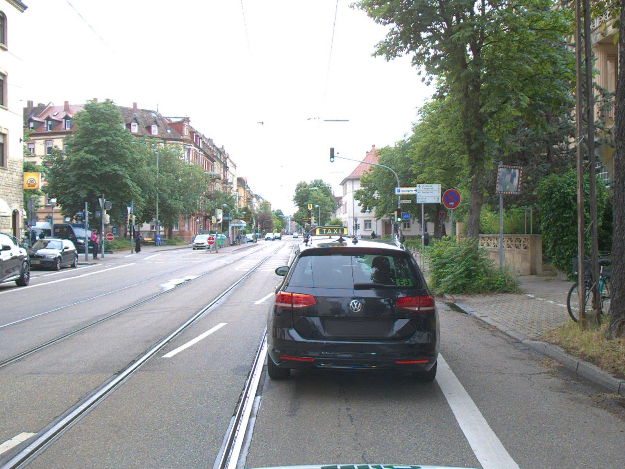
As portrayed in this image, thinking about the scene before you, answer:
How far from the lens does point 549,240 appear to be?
772 inches

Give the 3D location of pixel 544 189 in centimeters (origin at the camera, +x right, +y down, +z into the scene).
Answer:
(719, -133, 1927)

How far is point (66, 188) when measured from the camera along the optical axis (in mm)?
59985

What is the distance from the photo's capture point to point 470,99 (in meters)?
16.9

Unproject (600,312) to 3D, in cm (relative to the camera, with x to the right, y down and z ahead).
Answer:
(463, 119, 997)

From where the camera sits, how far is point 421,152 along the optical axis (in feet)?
151

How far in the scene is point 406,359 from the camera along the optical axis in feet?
18.5

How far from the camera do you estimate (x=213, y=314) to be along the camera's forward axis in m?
12.2

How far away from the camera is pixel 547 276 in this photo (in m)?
20.2

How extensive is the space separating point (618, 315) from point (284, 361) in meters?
4.93

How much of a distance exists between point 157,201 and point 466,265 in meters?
55.8

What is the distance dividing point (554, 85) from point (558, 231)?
4.25m

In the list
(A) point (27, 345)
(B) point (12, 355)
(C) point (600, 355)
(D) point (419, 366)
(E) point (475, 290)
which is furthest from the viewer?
(E) point (475, 290)

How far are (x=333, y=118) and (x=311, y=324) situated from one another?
1446 inches

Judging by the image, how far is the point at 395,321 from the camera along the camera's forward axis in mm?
5736

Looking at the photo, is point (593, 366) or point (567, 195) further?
point (567, 195)

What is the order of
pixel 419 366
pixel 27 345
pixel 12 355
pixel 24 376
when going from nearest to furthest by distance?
pixel 419 366
pixel 24 376
pixel 12 355
pixel 27 345

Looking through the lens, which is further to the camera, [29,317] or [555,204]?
[555,204]

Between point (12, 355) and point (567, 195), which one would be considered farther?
point (567, 195)

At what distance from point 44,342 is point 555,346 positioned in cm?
719

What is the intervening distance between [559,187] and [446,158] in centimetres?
2566

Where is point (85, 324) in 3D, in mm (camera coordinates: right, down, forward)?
(-3968, 1506, 11210)

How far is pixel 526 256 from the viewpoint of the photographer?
23.1 meters
